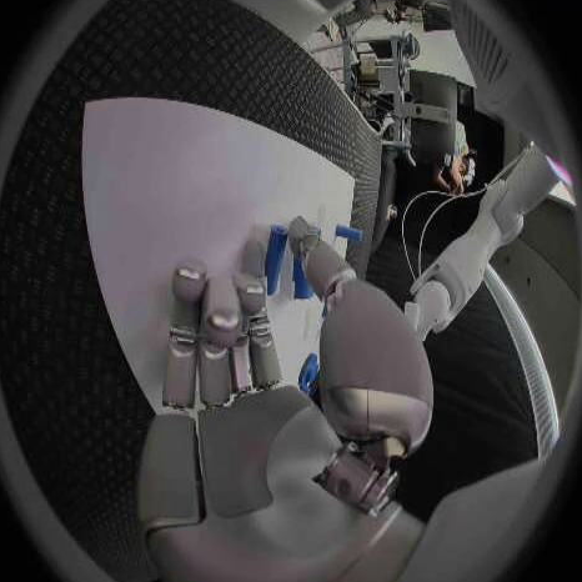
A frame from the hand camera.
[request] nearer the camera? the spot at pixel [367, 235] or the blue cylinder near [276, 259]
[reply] The blue cylinder near [276, 259] is closest.
